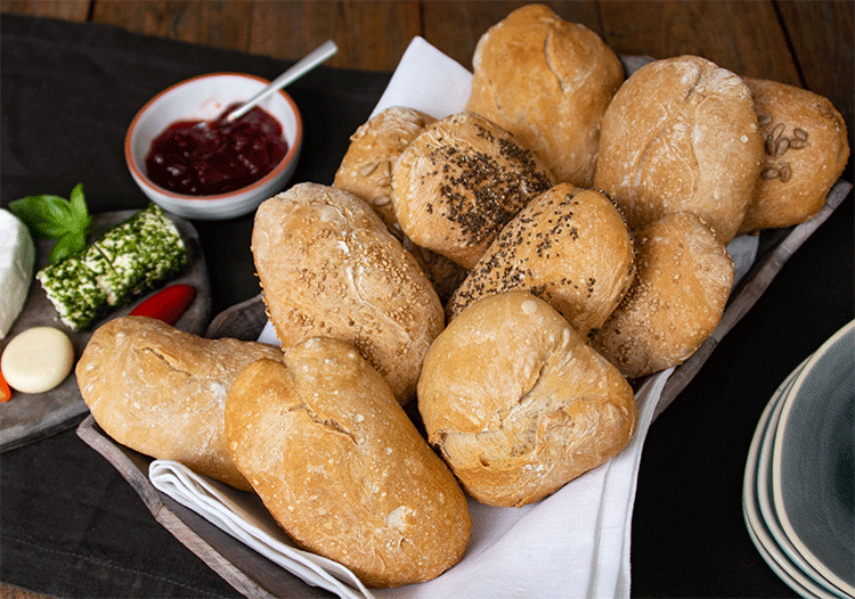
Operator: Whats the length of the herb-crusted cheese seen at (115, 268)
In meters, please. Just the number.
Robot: 0.084
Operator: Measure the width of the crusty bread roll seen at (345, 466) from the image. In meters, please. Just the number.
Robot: 0.074
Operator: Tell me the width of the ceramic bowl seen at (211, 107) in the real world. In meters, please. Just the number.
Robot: 0.115
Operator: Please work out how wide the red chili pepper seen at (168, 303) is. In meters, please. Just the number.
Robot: 0.020
